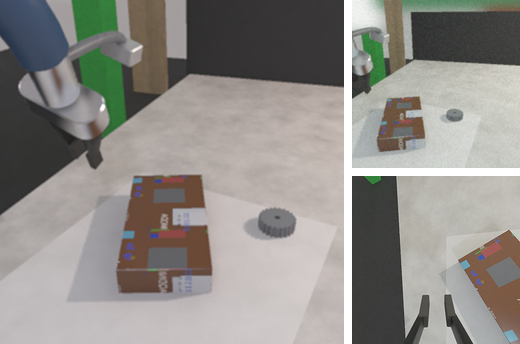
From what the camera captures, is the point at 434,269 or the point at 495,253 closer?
the point at 495,253

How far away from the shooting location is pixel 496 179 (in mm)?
221

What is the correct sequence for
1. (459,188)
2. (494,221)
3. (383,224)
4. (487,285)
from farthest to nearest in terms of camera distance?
(383,224) → (459,188) → (494,221) → (487,285)

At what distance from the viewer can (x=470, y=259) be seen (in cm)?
18.1

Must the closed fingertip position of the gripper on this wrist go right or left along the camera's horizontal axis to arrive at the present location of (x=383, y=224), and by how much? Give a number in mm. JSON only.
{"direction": "left", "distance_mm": 914}

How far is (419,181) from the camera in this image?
11.48 inches

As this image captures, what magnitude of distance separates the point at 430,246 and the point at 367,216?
2.092 m

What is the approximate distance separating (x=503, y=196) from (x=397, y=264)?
1.380 m

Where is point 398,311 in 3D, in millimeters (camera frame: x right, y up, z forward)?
(-530, -728, 1256)

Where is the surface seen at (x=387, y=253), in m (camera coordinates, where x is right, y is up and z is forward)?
(-0.776, 0.099, 1.439)

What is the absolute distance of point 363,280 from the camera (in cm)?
152.9

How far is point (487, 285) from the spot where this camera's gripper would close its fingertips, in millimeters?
101

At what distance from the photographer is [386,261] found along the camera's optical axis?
4.687 ft

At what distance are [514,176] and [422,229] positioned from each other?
0.834 ft

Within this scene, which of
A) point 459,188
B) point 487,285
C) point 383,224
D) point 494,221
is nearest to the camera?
point 487,285

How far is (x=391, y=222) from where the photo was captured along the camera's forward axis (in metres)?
1.493

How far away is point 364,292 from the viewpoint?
4.891ft

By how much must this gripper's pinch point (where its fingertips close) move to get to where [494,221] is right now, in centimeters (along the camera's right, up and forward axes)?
(13.7, 15.2, 7.3)

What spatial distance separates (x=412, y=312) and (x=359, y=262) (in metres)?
1.899

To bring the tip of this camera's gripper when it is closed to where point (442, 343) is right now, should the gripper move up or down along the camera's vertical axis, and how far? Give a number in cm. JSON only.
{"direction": "down", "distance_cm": 13.8}

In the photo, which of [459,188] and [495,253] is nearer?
[495,253]

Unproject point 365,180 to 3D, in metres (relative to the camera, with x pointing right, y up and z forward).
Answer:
(-1.466, 1.646, 1.853)

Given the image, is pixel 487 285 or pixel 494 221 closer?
pixel 487 285

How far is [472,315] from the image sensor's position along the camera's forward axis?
201mm

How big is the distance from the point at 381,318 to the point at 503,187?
180.6 cm

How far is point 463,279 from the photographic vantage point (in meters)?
0.215

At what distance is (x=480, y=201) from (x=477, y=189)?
1.35 inches
